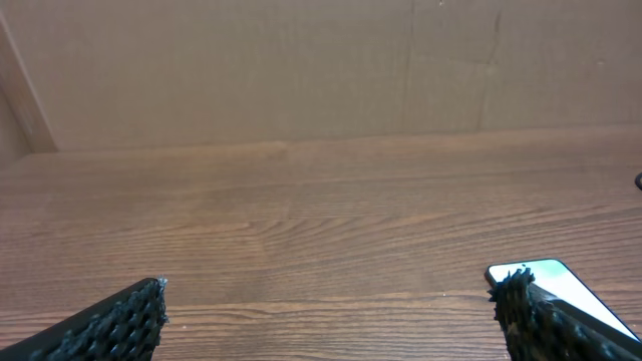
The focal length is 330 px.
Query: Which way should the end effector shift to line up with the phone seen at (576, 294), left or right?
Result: Right, judging by the image.
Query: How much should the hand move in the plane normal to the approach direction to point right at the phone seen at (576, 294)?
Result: It's 0.220 meters to the right and 0.137 meters down.
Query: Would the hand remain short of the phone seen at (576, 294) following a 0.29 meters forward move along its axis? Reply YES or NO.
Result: NO.
